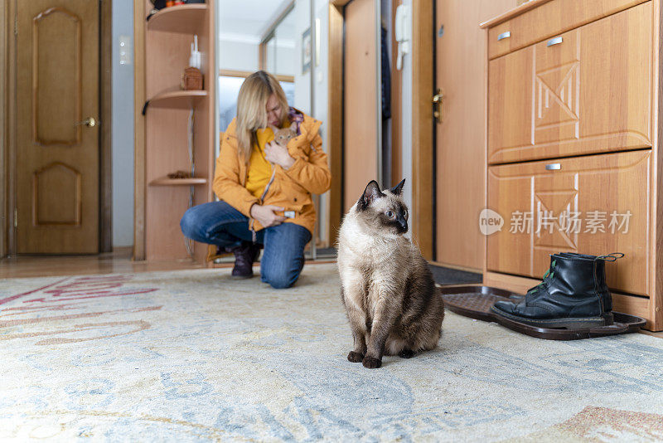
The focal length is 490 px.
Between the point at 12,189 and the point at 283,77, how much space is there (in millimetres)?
2739

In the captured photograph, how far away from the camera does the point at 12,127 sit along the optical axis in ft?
14.2

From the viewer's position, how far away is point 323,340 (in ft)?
4.69

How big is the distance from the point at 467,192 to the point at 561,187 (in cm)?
139

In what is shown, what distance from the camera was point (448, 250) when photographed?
135 inches

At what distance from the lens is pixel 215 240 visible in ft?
8.69

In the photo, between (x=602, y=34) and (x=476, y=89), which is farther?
(x=476, y=89)

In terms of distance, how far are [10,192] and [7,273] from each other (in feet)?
5.37

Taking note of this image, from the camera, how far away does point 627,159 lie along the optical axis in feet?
5.19

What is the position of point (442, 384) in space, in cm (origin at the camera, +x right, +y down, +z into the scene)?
(24, 35, 106)

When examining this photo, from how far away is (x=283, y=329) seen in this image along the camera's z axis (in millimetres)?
1556

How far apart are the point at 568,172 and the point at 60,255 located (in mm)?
4224

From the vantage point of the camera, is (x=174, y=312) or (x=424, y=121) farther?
(x=424, y=121)

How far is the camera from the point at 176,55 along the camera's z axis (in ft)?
12.3

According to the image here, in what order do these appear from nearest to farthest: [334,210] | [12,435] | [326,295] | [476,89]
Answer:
[12,435] → [326,295] → [476,89] → [334,210]

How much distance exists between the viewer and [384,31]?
13.1ft

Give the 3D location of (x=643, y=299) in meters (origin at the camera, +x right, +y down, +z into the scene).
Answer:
(0.99, 0.25, 1.55)

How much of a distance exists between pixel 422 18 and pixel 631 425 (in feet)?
10.6

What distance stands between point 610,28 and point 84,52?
14.5 feet

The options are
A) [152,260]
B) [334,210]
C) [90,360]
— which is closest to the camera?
[90,360]

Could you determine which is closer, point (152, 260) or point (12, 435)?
point (12, 435)

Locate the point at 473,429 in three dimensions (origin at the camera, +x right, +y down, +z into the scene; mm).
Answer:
(240, 351, 824)

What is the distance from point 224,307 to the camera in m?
1.93
